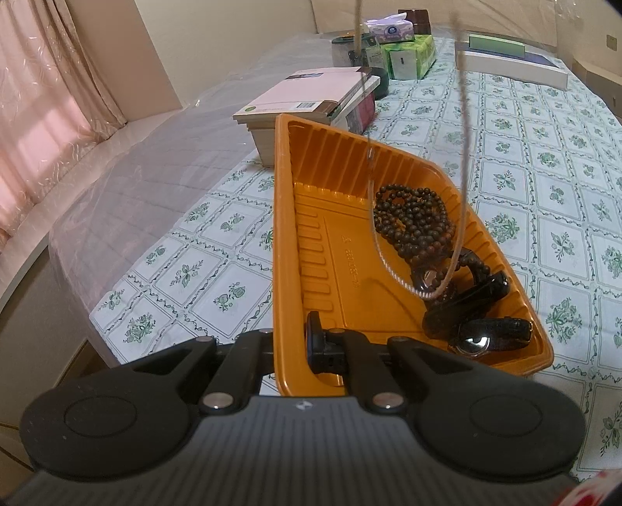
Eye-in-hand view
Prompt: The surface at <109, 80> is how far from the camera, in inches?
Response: About 46.1 in

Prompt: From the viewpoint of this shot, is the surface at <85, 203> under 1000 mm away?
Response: Yes

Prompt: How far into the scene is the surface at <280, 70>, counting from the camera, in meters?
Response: About 0.979 m

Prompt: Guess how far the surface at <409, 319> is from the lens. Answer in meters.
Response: About 0.218 m

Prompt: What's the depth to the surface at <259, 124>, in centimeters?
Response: About 43.8 cm

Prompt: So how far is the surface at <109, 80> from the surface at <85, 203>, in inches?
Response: About 41.7 in

